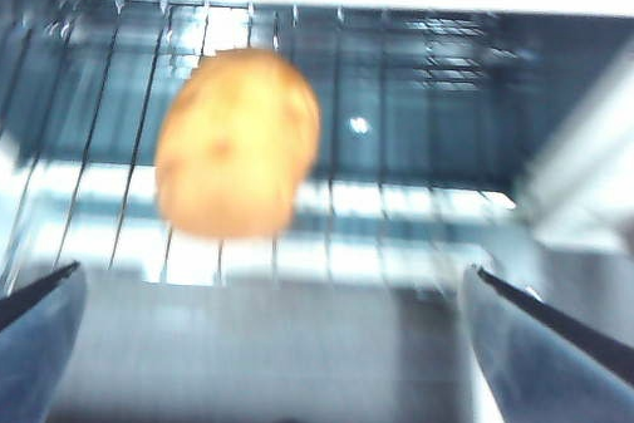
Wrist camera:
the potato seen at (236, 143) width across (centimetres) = 6.3
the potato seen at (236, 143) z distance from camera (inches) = 8.1
